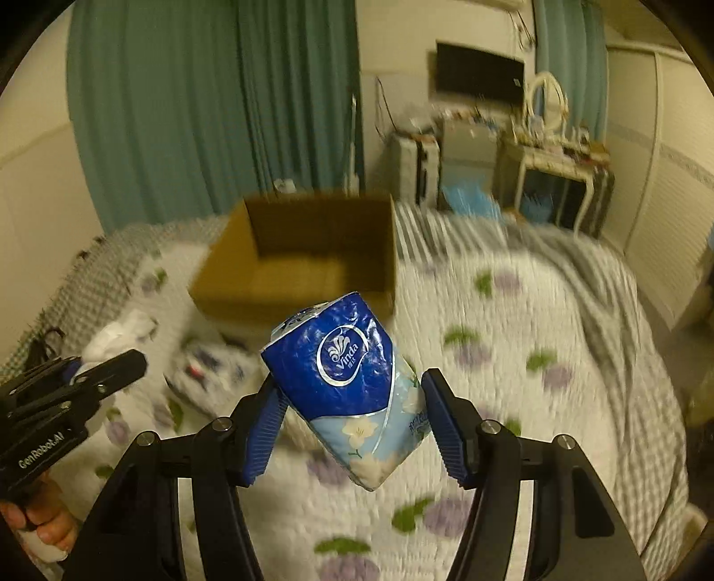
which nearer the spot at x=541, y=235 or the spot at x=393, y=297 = The spot at x=393, y=297
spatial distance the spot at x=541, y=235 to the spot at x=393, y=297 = 35 cm
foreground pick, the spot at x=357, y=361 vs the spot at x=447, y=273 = The spot at x=357, y=361
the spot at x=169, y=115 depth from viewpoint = 91 cm
